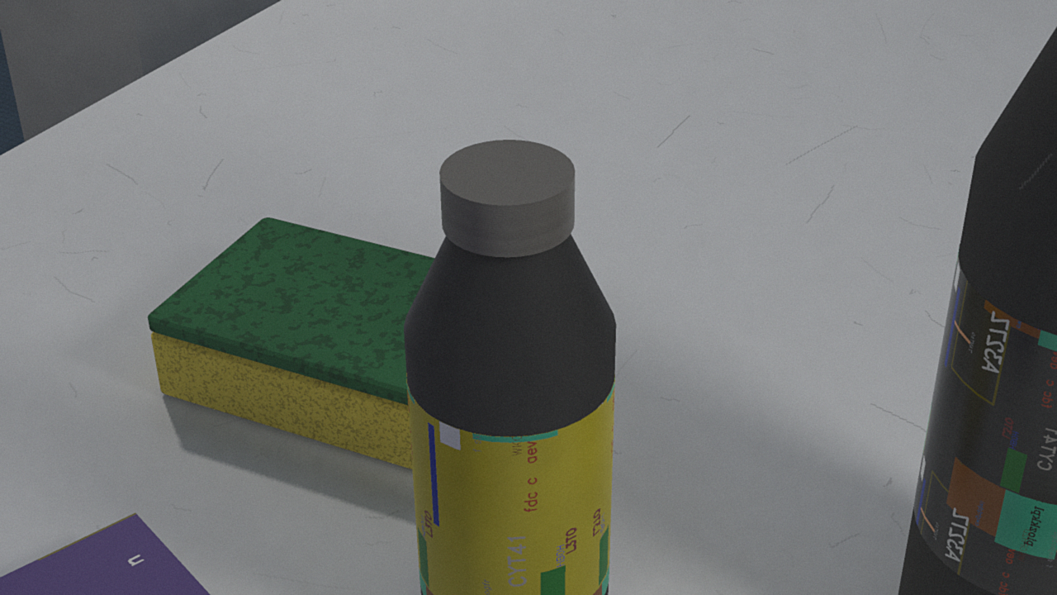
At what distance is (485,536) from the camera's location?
0.360 m

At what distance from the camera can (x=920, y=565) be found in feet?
1.235

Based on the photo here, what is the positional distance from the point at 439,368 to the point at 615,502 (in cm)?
12.3

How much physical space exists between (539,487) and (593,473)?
1.6cm

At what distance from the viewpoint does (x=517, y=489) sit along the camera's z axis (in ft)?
1.151

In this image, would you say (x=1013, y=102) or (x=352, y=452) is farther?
(x=352, y=452)

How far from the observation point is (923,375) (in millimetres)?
495

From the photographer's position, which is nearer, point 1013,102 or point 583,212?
point 1013,102

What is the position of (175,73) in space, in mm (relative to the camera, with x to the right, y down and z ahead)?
(-162, -103, 692)

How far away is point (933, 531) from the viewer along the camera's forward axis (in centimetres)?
36.6

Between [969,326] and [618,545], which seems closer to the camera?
[969,326]

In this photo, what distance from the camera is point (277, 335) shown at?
1.517 ft

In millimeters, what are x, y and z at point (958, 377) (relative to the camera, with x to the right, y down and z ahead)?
(98, 18, 342)

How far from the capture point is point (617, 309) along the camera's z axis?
52.9cm

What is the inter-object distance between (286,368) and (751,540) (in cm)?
14.7

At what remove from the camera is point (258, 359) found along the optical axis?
45.9cm

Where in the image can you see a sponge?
(297,336)

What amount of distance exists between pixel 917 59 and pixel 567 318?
0.417m
